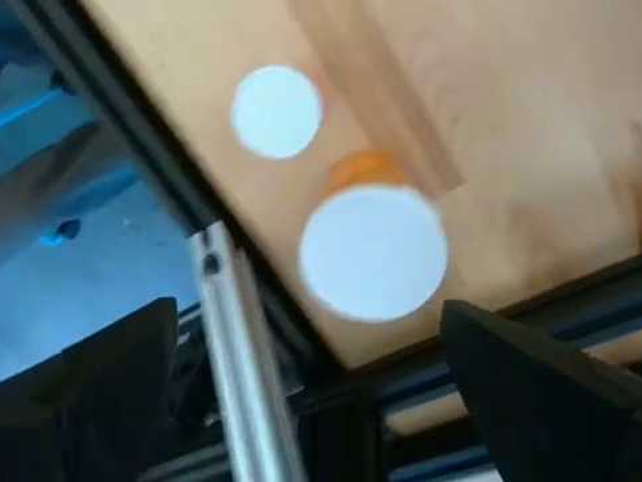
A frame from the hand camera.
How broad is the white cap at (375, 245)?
About 1.7 in.

